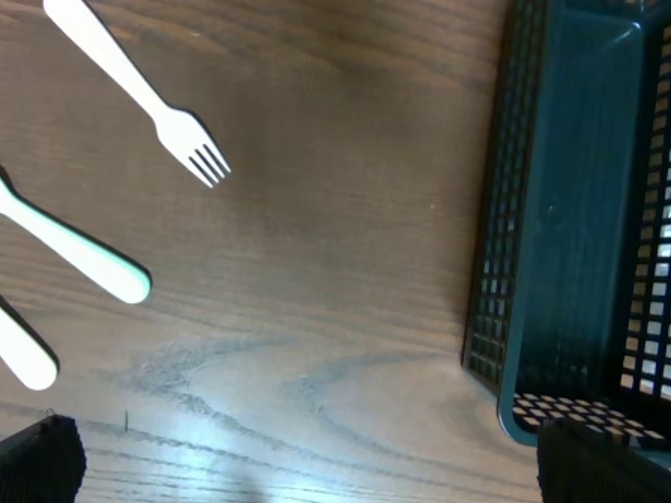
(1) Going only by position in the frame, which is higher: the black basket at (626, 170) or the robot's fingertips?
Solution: the black basket at (626, 170)
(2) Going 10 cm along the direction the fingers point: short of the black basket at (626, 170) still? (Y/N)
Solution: Y
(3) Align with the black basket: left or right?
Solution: right
